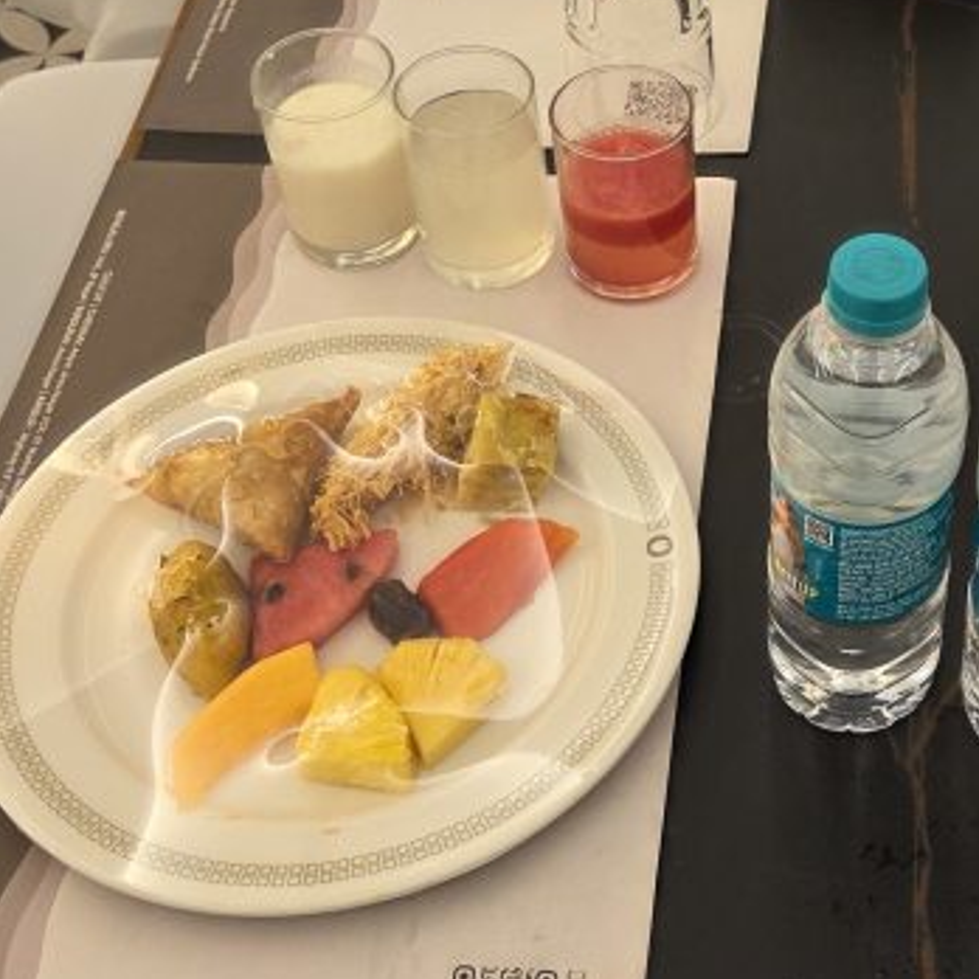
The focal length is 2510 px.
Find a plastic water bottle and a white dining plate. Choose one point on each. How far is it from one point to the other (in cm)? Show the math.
Plastic water bottle: pixel (859, 490), depth: about 82.8 cm
White dining plate: pixel (265, 817), depth: about 83.0 cm
Offset across the image: about 22.5 cm
Depth offset = 83.0 - 82.8 = 0.2 cm
Straight-line distance = sqrt(offset across the image^2 + depth offset^2) = sqrt(22.5^2 + 0.2^2) = 22.5 cm
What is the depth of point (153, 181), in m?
1.050
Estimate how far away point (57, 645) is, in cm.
87.0
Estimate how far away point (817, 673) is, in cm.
86.9
